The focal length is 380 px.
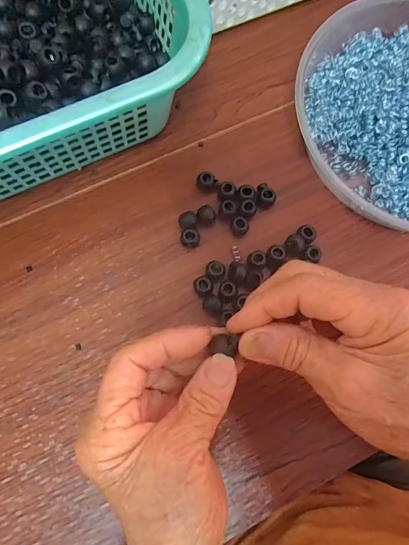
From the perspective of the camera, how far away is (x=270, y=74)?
0.36m

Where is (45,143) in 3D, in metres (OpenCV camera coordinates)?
(-0.108, -0.087, 0.255)

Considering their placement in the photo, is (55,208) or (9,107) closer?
(9,107)

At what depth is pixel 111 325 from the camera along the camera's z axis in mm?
299

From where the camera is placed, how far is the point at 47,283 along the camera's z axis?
303 millimetres

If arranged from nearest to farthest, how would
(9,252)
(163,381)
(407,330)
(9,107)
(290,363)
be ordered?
(407,330) → (290,363) → (163,381) → (9,107) → (9,252)

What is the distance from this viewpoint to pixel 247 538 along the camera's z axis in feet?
0.93

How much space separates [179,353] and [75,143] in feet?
0.58

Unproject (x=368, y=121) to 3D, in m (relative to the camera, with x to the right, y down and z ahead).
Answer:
(0.140, -0.129, 0.322)

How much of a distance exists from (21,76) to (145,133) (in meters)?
0.10

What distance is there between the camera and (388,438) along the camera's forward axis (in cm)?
17.3

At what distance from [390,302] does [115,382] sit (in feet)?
0.43

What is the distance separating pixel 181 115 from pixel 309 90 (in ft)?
0.38

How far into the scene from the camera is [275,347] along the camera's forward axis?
0.19 m

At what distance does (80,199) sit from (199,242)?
108 millimetres

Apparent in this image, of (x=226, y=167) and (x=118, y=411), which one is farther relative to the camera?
(x=226, y=167)

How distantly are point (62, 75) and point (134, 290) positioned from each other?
0.534 feet

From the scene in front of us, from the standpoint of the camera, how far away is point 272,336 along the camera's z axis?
191mm

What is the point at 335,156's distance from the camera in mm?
331

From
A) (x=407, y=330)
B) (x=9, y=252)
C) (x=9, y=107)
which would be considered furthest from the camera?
(x=9, y=252)

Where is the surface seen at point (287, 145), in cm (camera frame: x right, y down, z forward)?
(7.4, -11.3, 33.7)

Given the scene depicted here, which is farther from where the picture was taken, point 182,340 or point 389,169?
point 389,169

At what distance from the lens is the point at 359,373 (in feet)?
0.55
